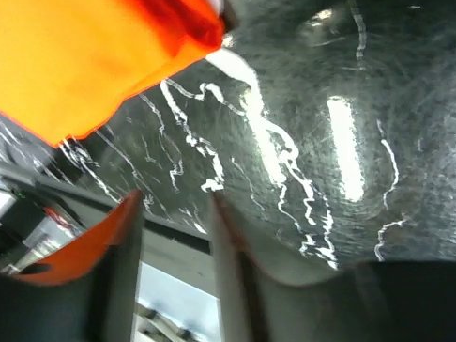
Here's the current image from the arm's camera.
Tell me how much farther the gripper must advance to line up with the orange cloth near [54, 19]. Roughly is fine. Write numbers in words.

Five centimetres.

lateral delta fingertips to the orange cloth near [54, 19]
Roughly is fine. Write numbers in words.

Left five centimetres.

